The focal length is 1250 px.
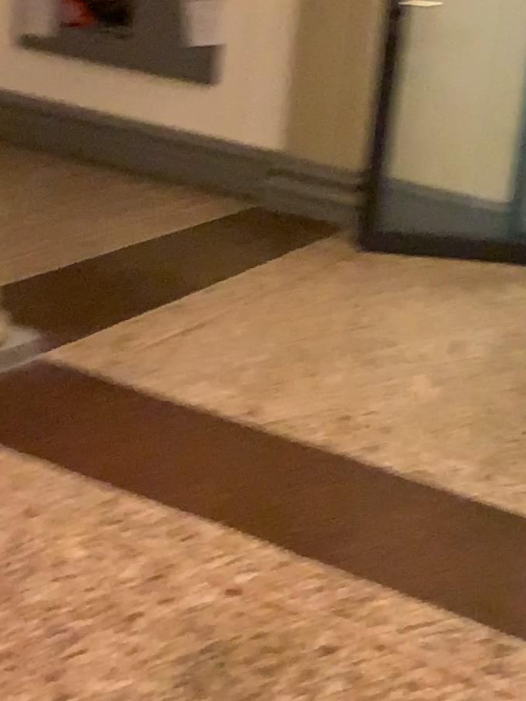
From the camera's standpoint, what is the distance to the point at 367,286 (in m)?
4.67

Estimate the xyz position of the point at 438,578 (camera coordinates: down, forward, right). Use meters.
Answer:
(0.50, 2.77, 0.38)

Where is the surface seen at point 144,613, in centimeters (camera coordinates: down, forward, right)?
(51, 255, -23)

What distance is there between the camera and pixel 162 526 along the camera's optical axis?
2.88 metres

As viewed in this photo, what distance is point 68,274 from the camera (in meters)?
4.47

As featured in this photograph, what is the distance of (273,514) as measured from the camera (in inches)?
118

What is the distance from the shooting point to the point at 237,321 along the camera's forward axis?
4194 millimetres

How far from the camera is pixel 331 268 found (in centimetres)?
483

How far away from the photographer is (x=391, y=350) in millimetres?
4071

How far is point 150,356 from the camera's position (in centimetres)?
383

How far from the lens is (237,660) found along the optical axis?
2428mm
